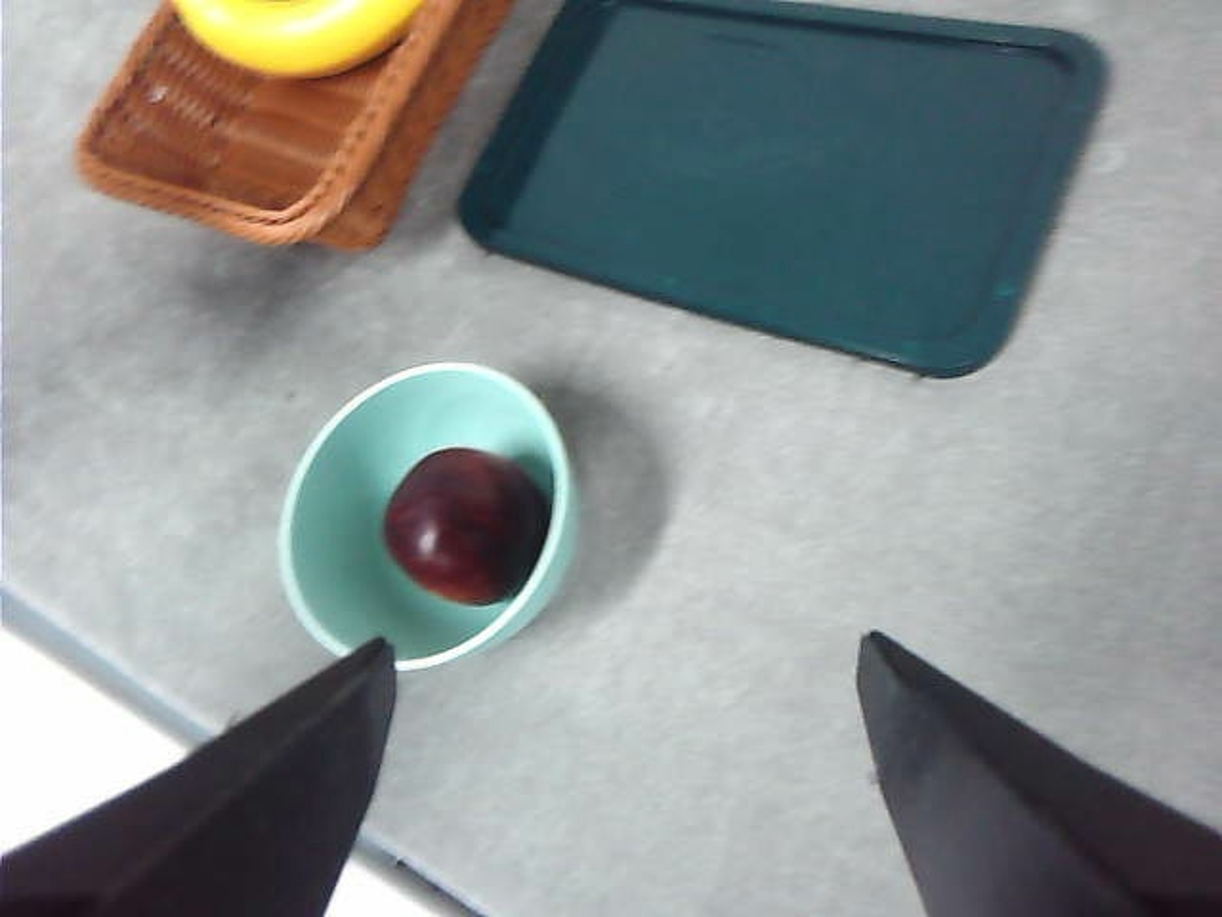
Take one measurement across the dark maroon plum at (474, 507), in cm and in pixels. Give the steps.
True size ≈ 5.6 cm
Edges: (432, 591), (499, 458)
Size in the image = √((499 - 432)² + (591 - 458)²) = 149 px
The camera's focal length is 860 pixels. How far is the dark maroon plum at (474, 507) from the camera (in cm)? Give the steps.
Distance = focal length × true size / size in the image = 860 × 5.6 / 149 = 32.3 cm
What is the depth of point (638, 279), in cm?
38.8
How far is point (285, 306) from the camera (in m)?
0.458
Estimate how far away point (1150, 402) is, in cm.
31.0
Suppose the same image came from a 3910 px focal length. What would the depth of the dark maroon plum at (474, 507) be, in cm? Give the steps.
Distance = focal length × true size / size in the image = 3910 × 5.6 / 149 = 147.0 cm
